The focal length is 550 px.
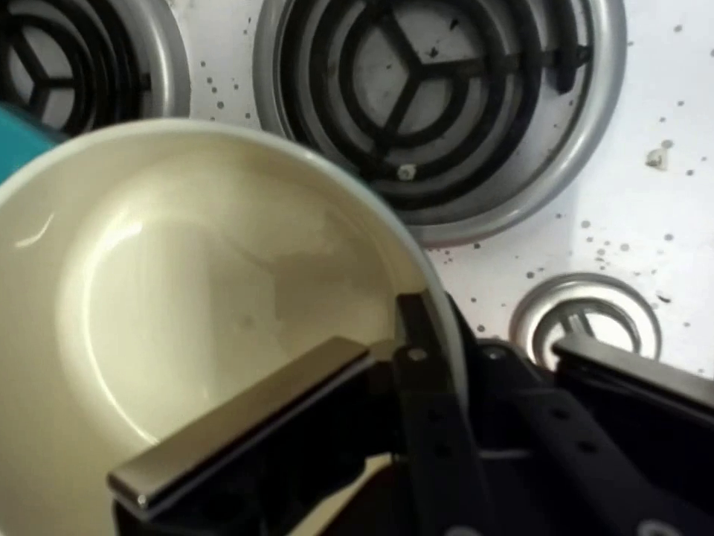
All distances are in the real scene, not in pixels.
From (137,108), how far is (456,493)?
0.692 feet

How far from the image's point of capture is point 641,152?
19.8 centimetres

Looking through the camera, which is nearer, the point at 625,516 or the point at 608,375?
the point at 625,516

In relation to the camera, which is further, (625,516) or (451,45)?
(451,45)

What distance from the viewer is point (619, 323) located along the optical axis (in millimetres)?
210

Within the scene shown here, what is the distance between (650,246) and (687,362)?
4.8 centimetres

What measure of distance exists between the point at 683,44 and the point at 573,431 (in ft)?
0.514

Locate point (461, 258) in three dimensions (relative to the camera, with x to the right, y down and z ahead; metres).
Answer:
(0.042, -0.004, 0.222)

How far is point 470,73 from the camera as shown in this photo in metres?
0.199

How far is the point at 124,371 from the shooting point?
0.182m

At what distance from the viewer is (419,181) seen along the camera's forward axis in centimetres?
21.3

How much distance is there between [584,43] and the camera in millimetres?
187

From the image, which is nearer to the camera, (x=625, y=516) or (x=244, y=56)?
(x=625, y=516)

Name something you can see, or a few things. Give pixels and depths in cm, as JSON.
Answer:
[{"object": "pot", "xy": [146, 328], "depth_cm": 18.1}]

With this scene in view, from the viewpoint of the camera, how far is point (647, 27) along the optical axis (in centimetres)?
18.8

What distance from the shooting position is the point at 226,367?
7.26 inches

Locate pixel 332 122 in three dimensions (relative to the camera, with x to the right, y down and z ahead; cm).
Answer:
(-1.0, -5.7, 21.4)

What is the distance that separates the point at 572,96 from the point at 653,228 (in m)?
0.057
